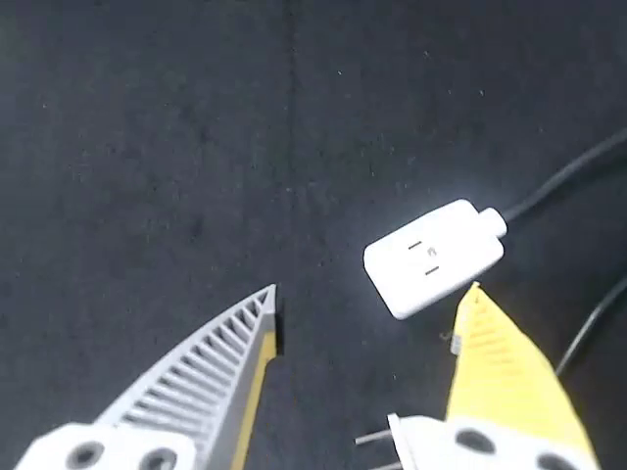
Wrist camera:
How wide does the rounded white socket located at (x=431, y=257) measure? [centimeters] 3.2 cm.
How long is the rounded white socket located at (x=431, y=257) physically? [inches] 2.3 in.
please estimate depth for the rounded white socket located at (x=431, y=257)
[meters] 0.179 m.
